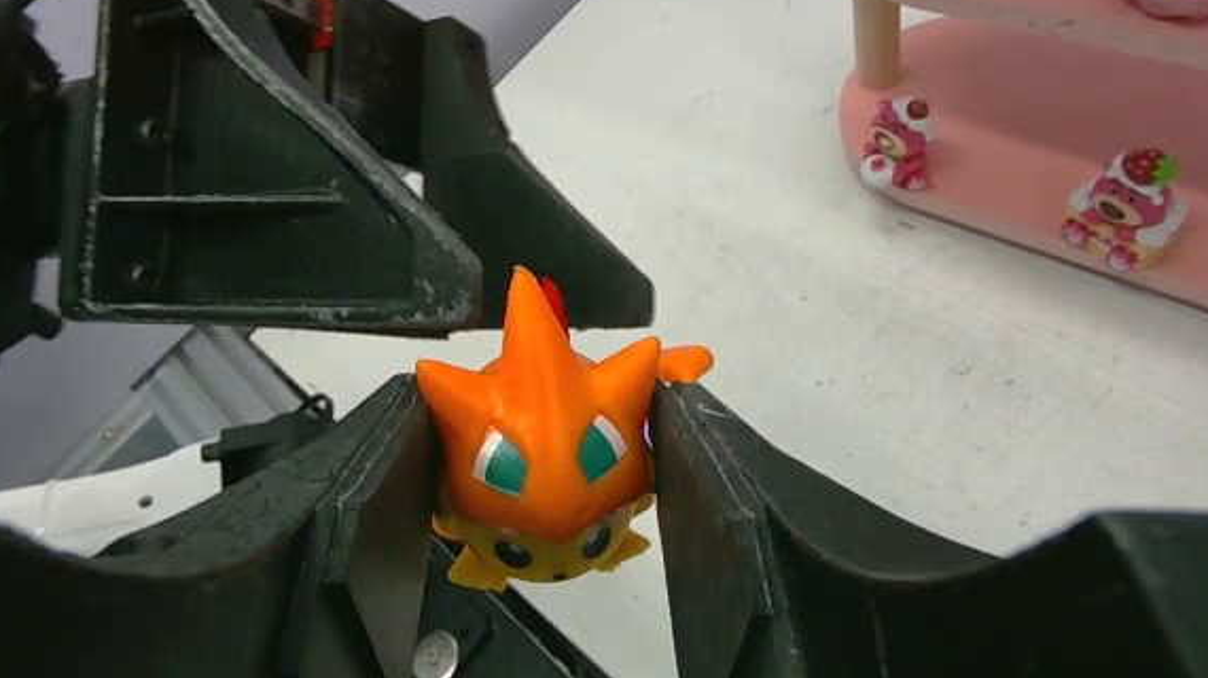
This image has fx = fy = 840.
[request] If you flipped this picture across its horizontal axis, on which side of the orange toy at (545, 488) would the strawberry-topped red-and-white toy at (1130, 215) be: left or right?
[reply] right
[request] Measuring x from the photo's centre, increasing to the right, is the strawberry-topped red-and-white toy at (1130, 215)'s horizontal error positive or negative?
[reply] positive
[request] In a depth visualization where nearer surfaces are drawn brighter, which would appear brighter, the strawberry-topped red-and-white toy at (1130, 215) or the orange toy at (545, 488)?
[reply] the orange toy
